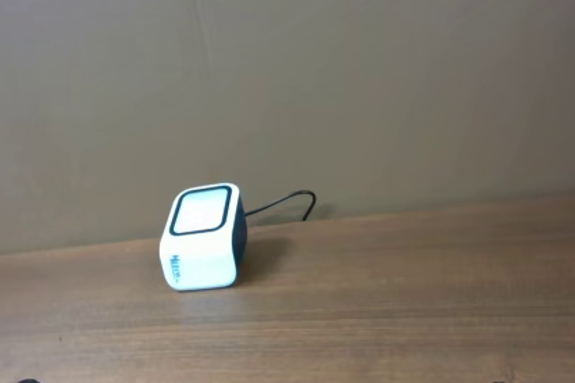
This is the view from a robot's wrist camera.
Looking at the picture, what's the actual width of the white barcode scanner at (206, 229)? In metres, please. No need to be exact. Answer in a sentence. Side to side, the width of the white barcode scanner at (206, 229) is about 0.10 m.
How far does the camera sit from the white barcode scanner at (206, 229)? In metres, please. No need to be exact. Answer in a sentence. From where the picture was taken, the white barcode scanner at (206, 229) is about 0.52 m away.
